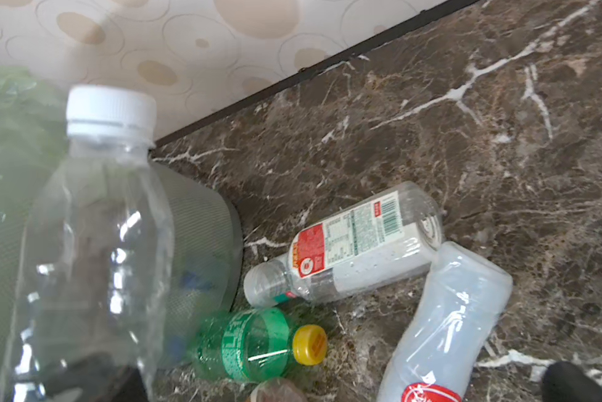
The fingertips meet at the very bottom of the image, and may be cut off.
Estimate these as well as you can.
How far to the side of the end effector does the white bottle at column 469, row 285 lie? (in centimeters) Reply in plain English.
I'd say 8.3 cm to the right.

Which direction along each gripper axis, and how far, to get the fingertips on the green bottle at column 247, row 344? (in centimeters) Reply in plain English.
You'd move 8.7 cm to the left, 22.6 cm down and 19.9 cm forward.

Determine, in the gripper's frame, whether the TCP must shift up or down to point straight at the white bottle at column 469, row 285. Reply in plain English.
Move down.

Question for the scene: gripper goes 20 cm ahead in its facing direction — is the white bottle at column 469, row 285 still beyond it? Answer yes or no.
No.

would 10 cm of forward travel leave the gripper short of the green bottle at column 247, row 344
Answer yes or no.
Yes.

